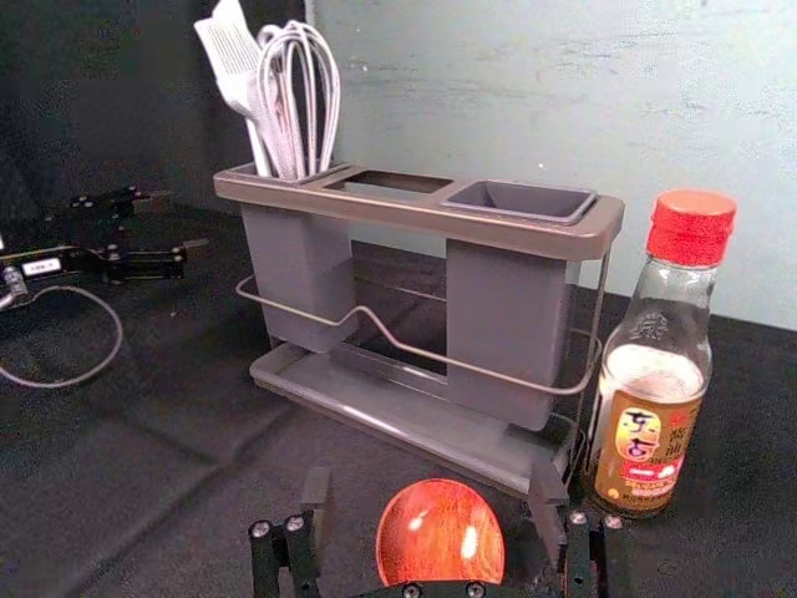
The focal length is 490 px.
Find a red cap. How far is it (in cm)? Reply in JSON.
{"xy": [693, 221], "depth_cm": 18.6}
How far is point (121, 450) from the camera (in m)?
0.33
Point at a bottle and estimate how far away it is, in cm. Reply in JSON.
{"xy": [656, 354], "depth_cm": 21.6}
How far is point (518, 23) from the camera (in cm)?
69.0
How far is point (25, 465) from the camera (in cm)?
32.0
